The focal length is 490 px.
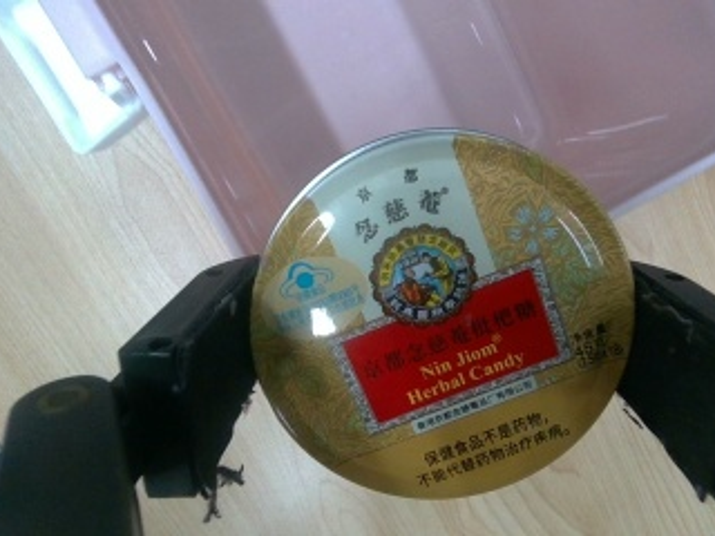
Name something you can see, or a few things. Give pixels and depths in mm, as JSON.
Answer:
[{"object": "round gold candy tin", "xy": [443, 320], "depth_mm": 79}]

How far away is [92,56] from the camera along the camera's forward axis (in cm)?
11.4

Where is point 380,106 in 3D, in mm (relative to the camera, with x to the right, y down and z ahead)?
(12, -81, 242)

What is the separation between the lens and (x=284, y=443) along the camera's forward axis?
0.265m

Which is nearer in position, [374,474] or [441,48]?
[374,474]

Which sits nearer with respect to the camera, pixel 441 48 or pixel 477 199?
pixel 477 199

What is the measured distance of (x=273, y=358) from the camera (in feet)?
0.274

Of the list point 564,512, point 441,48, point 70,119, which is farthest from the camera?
point 564,512

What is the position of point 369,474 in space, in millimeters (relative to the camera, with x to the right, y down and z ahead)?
(2, 37, 86)

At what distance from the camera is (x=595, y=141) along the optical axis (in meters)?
0.208

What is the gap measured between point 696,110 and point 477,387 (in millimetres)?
128

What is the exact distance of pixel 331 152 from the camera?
24.3cm

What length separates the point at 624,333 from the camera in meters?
0.082

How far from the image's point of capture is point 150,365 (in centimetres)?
6.6

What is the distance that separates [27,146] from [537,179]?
9.73 inches

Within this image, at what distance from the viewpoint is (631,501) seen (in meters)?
0.288

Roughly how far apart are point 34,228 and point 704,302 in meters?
0.270

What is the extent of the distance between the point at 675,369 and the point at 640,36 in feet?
0.448
